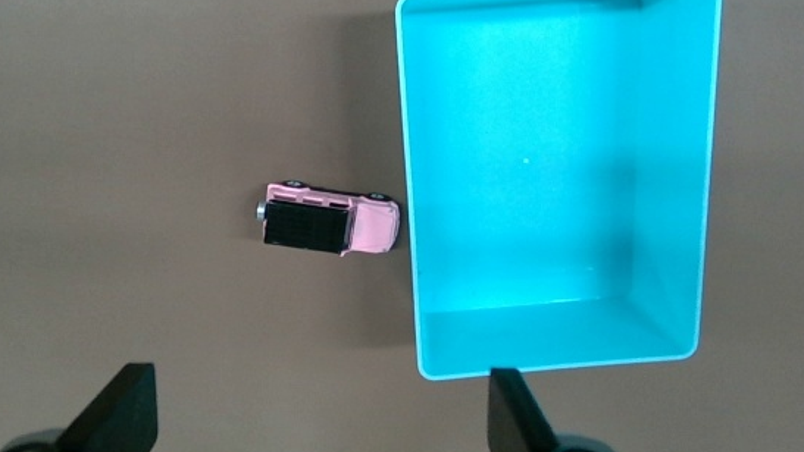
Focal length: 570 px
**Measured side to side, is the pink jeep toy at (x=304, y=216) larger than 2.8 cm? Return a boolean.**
True

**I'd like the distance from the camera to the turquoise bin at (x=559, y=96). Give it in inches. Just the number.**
20.8

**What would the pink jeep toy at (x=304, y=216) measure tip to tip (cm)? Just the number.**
12.9

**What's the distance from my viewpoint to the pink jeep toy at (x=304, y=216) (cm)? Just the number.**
50.6

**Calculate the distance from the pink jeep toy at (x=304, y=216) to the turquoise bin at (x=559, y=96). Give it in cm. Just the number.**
26.0

